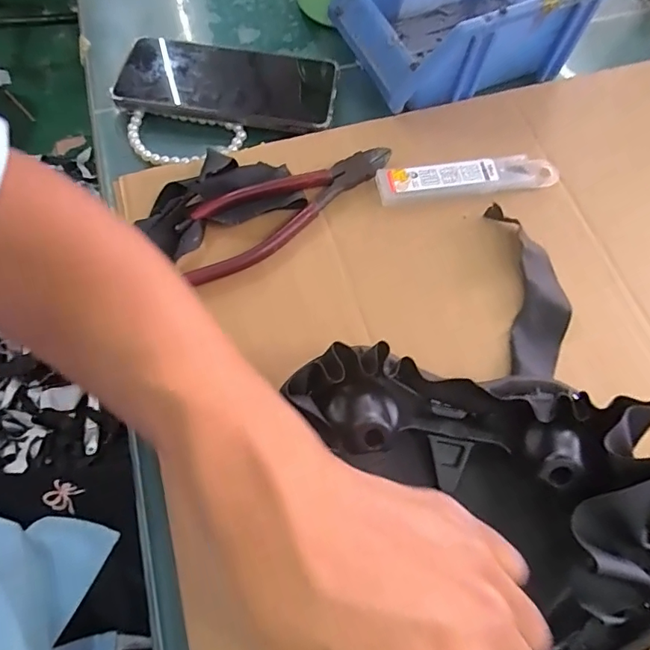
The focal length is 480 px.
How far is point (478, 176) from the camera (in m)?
0.32
